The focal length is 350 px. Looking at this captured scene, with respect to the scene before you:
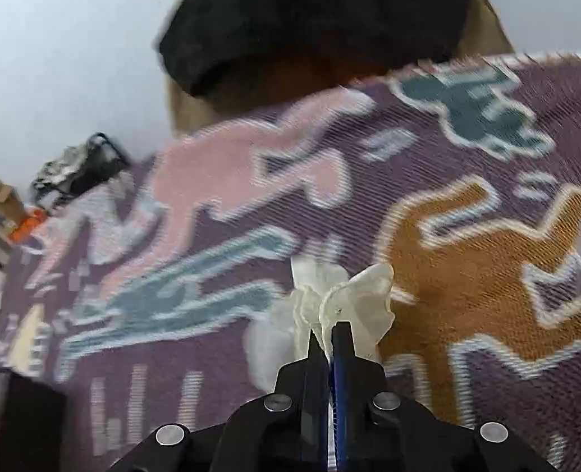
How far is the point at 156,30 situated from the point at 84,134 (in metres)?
0.74

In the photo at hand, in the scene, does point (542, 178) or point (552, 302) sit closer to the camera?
point (552, 302)

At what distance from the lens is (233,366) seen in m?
0.18

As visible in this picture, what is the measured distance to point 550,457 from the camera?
88mm

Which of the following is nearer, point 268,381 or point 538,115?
point 268,381

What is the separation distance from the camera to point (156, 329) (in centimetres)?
22.0

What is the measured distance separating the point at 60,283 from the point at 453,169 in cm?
39.5

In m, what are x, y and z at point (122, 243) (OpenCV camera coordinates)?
(-0.162, 0.006, 0.305)

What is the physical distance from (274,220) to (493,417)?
7.04 inches

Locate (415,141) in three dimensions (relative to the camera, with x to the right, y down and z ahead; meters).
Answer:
(0.085, -0.066, 0.223)

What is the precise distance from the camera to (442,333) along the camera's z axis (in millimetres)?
144

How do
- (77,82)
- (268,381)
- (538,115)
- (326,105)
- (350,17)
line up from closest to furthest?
(268,381), (538,115), (326,105), (350,17), (77,82)

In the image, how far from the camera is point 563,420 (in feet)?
0.31

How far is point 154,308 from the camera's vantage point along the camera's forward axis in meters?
0.23

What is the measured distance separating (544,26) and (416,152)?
1024 millimetres

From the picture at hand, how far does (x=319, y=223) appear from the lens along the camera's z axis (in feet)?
0.72

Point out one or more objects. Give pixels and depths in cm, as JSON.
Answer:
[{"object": "blanket", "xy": [490, 286], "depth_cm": 14.6}]

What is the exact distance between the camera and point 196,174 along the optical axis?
0.30 m
